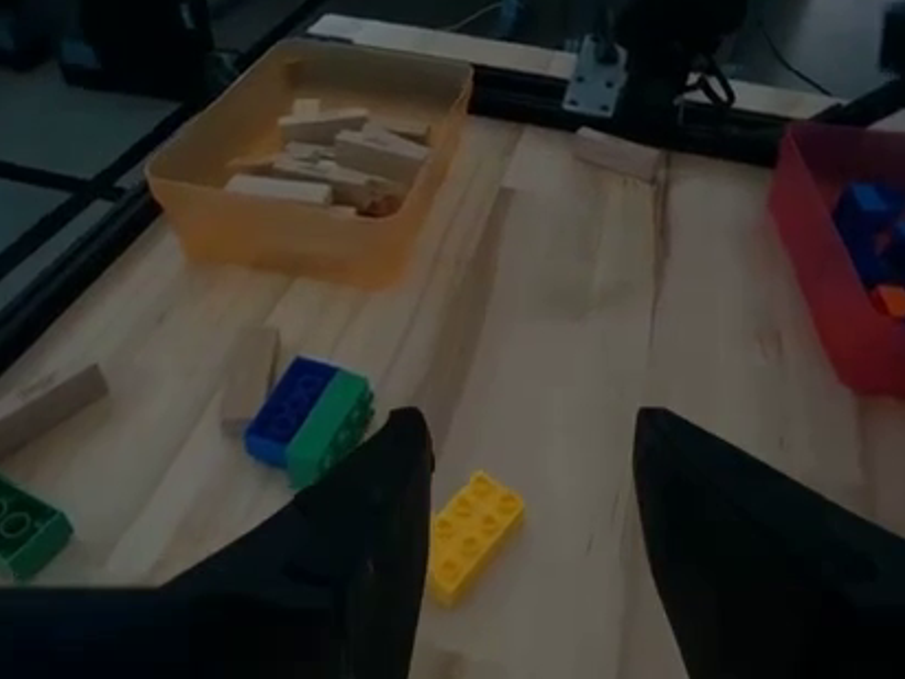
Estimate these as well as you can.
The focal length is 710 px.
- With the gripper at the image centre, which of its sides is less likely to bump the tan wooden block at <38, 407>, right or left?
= right
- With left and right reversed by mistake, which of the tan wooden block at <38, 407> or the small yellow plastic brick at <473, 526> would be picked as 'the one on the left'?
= the small yellow plastic brick
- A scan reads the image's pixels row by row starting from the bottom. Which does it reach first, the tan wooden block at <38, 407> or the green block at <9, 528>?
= the green block
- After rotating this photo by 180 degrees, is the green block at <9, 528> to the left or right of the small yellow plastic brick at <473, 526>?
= right
